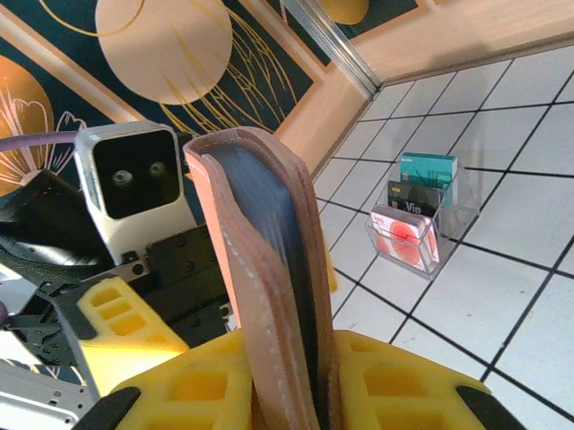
Current distance from fingertips to the holder at (459, 208), in centimetres? Tell me briefly. Estimated at 35.0 cm.
